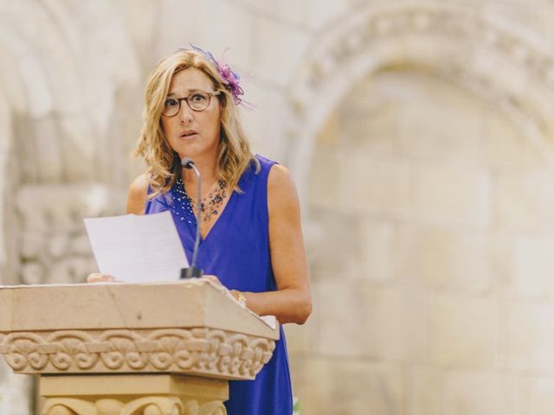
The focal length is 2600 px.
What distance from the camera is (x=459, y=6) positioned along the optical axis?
12648 millimetres

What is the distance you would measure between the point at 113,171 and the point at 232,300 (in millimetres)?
5533

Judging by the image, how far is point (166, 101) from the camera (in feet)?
15.8

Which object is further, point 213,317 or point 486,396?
point 486,396

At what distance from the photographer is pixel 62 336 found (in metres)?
4.11

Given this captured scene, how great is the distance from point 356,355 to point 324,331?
0.99ft

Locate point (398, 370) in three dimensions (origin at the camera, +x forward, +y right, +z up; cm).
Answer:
(1237, 58, -78)

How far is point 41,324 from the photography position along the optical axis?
4137mm

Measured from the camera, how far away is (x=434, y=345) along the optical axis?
12.7m

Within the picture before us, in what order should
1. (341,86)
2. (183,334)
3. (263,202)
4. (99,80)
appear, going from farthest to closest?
(341,86) → (99,80) → (263,202) → (183,334)

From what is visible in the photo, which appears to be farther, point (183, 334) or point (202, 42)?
point (202, 42)

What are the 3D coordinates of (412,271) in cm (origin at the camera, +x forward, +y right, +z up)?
(1267, 66, -31)

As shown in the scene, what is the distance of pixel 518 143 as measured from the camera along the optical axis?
1345 centimetres

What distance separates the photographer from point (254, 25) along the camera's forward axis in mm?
11164

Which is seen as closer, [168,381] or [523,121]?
[168,381]

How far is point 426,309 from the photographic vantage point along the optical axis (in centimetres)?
1267

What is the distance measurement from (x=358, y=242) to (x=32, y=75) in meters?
3.22

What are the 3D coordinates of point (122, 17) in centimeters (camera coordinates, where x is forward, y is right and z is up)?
(962, -57, 70)

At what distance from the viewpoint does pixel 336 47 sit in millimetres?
11953

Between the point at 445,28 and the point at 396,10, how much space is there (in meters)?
0.49

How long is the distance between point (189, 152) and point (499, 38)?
8.28 m

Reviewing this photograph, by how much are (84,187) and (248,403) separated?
15.6 feet

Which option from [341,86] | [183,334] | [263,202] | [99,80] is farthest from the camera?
[341,86]
